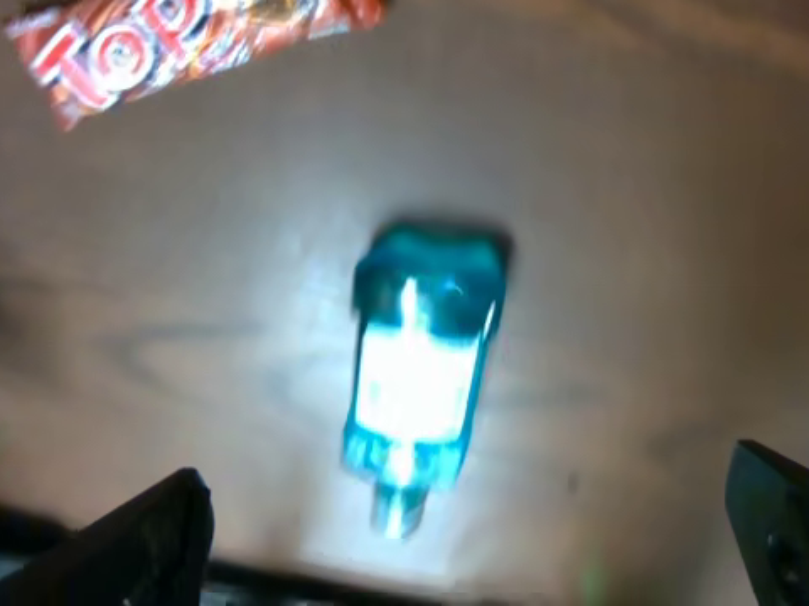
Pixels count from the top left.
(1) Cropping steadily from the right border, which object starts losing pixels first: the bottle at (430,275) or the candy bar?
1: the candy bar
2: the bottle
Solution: 2: the bottle
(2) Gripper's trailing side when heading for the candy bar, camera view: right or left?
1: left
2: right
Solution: 2: right
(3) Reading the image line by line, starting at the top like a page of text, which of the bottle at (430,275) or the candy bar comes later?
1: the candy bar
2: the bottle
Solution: 2: the bottle
